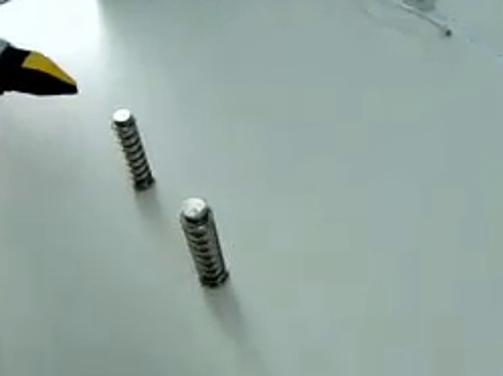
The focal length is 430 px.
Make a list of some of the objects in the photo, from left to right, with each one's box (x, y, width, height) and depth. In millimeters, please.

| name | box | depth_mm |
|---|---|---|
| small silver metal cylinder | [111, 109, 45, 81] | 234 |
| small silver metal cylinder | [180, 198, 48, 89] | 185 |

